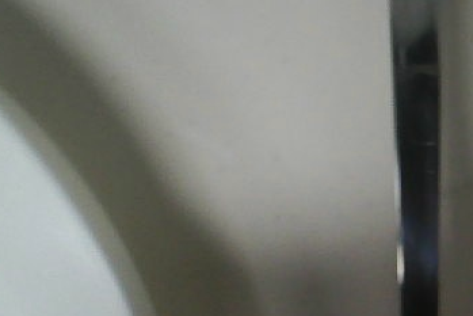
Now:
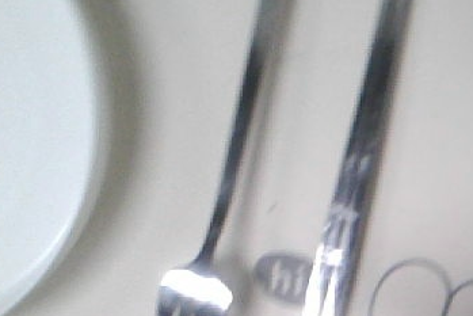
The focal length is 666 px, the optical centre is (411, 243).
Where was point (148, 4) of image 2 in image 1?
[175, 151]
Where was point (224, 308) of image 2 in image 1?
out of view
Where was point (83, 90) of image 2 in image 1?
out of view
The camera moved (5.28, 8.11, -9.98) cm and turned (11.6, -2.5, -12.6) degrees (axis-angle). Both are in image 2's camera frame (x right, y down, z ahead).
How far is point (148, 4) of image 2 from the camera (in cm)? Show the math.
Match in image 1: (175, 151)
Lens distortion: small
Corrected for the turn = (175, 151) rotated by (-11.6, 2.5, 12.6) degrees = (221, 241)
Parallax in y = 241 − 4 = 237 px
Pixels from centre = 241 − 243 = -2 px
Depth = (focal length × move down − pixels from centre × move ahead) / parallax = (666 × 8.11 − (-2) × (-9.98)) / 237 = (5401.26 − 19.96) / 237 = 5381.3 / 237 = 22.7 cm
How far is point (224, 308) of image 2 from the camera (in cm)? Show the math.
Match in image 1: out of view, so can't triangulate
Depth by eye ≈ 22.1 cm
